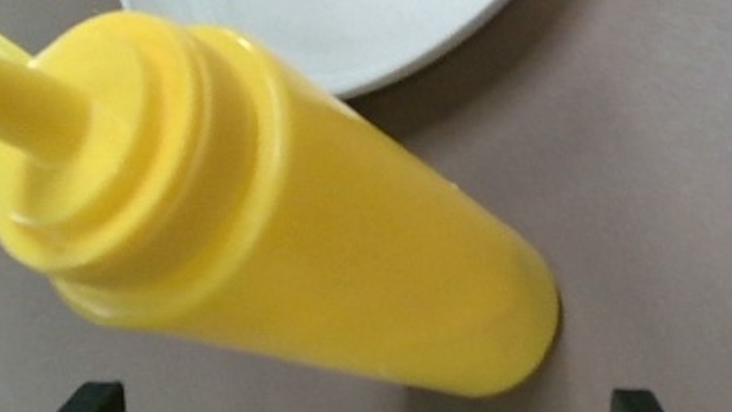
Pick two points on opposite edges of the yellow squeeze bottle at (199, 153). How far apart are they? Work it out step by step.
Real span ≈ 4.3 cm
Edges: (165, 332), (224, 30)
Span in pixels = √((224 - 165)² + (332 - 30)²) = 308 px
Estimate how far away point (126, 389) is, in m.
0.28
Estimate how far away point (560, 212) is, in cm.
23.7
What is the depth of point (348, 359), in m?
0.15
